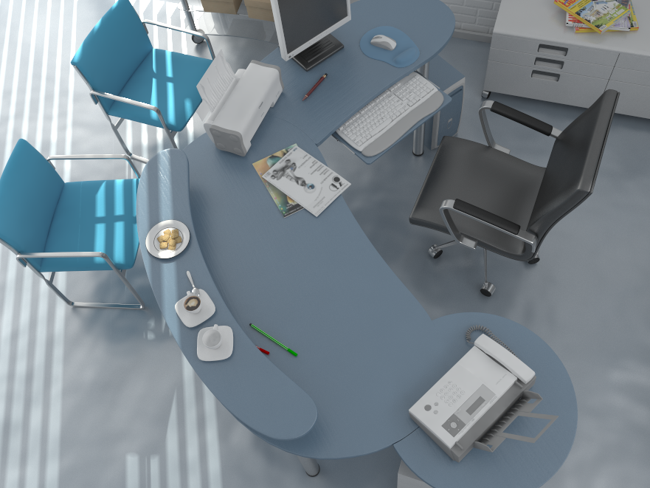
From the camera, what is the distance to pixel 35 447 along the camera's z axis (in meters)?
2.93

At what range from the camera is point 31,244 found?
2890 millimetres

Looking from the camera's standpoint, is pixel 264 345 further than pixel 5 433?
No

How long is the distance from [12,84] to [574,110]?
3.36 metres

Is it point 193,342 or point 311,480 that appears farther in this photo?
point 311,480

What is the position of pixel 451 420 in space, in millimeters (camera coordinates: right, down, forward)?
(387, 540, 1997)

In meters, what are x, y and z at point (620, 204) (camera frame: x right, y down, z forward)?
(1.49, -0.20, 3.29)

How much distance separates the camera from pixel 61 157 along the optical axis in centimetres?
305

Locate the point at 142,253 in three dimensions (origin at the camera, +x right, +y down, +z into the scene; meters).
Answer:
(-0.65, 0.03, 2.33)

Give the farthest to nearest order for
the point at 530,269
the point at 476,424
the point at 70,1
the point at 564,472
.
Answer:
1. the point at 70,1
2. the point at 530,269
3. the point at 564,472
4. the point at 476,424

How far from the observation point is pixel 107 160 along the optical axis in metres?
3.73

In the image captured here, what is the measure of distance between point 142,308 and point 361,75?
1529mm

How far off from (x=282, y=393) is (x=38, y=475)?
1.51 meters

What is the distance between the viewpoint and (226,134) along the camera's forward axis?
2.58 m

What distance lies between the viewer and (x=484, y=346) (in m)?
2.11

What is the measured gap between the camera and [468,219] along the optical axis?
9.24ft

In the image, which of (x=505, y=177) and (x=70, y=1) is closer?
(x=505, y=177)

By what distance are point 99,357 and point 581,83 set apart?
9.16 ft

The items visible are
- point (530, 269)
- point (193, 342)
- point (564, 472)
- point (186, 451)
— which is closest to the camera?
point (193, 342)

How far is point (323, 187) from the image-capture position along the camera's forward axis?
2565 millimetres

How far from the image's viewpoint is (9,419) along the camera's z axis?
301 cm

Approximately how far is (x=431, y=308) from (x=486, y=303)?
0.86 feet

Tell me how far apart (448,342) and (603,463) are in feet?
3.42
